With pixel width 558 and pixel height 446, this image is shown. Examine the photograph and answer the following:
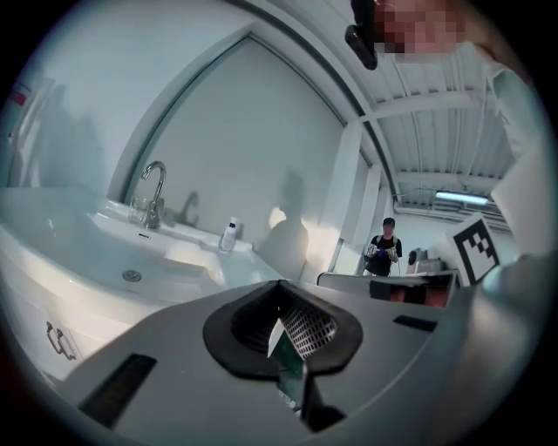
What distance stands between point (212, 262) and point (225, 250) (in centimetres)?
9.3

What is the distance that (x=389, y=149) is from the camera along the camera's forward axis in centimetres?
154.1

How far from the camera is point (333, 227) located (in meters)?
1.179

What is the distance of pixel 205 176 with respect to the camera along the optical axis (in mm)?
642

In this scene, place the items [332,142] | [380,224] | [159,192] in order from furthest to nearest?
[380,224]
[332,142]
[159,192]

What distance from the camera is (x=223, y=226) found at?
2.446 ft

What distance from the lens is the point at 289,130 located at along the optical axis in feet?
2.979

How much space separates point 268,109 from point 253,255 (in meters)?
0.992

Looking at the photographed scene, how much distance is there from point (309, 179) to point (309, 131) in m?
0.438

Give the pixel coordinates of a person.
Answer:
(384, 247)

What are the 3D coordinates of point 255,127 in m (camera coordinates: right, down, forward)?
(-0.137, -0.617, 0.756)

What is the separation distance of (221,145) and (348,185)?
1.196 meters

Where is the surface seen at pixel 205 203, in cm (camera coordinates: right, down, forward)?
(-39.0, -9.6, 66.6)

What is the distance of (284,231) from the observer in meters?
1.025

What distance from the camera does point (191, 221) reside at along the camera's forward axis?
2.076 feet

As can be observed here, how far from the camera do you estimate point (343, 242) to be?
181.0cm

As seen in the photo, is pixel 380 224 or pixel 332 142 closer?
pixel 332 142

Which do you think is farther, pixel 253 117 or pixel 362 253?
pixel 362 253
